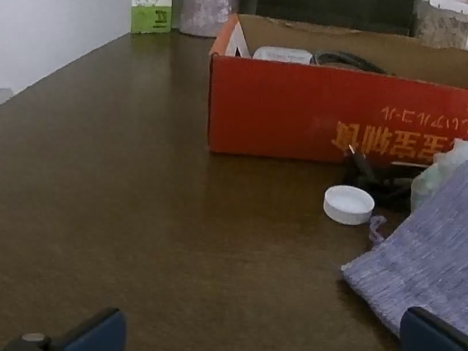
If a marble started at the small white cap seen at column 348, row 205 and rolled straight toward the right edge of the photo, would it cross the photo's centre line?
No.
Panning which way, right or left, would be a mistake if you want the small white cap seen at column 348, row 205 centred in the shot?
Left.
